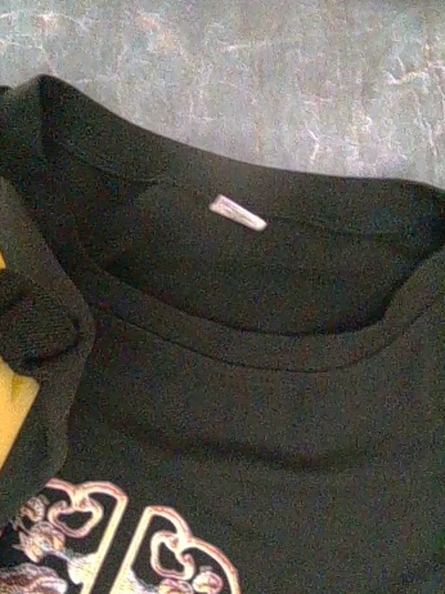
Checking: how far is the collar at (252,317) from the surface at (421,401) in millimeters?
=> ~79 millimeters
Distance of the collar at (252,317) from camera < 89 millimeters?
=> nope
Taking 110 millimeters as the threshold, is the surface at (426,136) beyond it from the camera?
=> yep
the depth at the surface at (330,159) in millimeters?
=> ~209 millimeters
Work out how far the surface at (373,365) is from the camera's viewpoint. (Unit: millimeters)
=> ~213 millimeters
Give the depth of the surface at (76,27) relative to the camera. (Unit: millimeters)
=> ~208 millimeters
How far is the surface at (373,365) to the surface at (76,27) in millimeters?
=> ~183 millimeters
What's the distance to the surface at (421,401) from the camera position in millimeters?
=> ~214 millimeters
